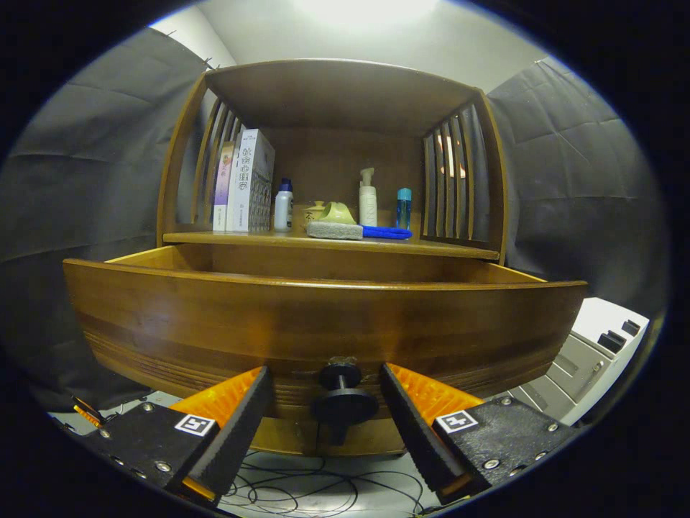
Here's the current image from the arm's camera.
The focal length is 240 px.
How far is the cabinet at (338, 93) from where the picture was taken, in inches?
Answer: 15.5
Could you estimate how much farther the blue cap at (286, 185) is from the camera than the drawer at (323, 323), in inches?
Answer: 14.1
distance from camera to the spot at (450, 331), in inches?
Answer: 5.6
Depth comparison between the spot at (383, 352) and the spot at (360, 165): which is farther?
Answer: spot at (360, 165)
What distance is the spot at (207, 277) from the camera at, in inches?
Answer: 4.8
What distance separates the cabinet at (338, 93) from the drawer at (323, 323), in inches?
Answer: 21.0
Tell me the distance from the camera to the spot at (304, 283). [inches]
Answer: 5.1
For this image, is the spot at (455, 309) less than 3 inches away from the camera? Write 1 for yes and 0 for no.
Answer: 0
